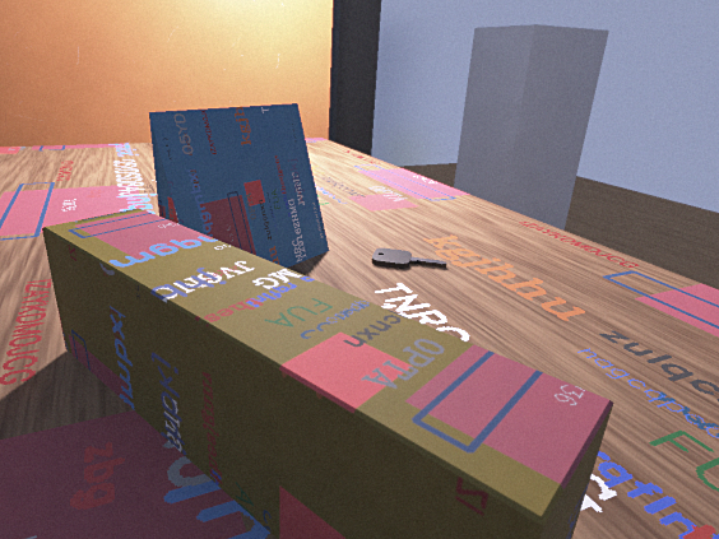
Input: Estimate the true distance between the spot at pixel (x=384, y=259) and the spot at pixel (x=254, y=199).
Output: approx. 94mm
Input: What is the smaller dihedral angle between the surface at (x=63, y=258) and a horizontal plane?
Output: approx. 90°
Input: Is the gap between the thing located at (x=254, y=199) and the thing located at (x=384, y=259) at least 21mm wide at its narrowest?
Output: yes
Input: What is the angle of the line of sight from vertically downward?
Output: approx. 67°
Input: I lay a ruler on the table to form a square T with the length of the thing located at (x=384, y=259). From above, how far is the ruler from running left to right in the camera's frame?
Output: approx. 80°
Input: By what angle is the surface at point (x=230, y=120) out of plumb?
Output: approx. 18°
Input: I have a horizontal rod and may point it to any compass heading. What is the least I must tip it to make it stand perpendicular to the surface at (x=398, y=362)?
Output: approx. 90°
